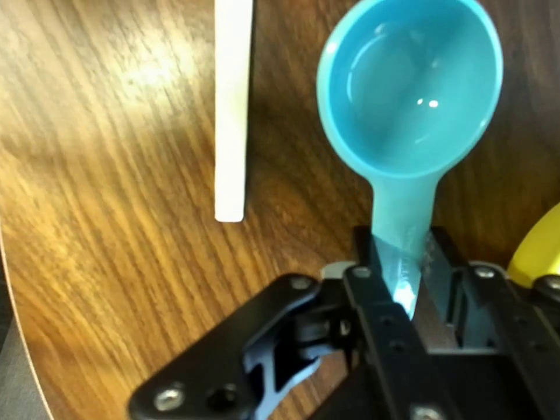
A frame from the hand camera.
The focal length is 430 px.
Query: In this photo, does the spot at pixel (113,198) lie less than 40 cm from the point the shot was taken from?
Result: Yes.
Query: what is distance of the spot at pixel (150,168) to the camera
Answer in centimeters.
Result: Roughly 17 cm.
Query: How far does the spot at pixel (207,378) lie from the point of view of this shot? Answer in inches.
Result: Roughly 3 in.
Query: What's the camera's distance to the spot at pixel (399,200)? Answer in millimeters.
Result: Roughly 152 mm.
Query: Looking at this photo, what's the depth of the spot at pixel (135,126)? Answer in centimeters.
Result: Roughly 16 cm.
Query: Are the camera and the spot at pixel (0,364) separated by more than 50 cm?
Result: Yes.
